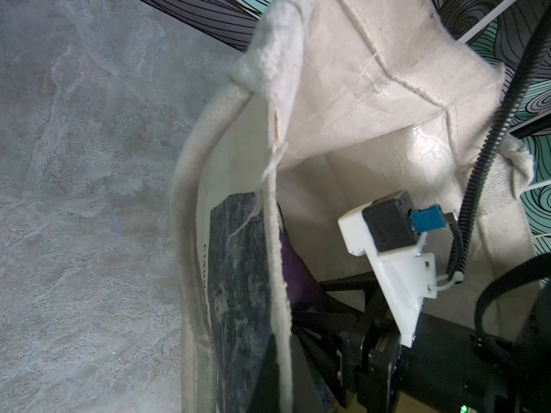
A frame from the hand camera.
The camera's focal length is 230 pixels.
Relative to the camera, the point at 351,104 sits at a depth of 14.3 cm.
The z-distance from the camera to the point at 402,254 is 14.5 cm.
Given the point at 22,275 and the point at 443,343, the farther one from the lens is the point at 22,275.
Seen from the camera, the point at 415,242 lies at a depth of 14.3 cm.
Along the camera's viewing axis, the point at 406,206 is 14.7 cm out.
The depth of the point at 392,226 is 14.4 cm.
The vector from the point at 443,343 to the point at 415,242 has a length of 7.2 cm.
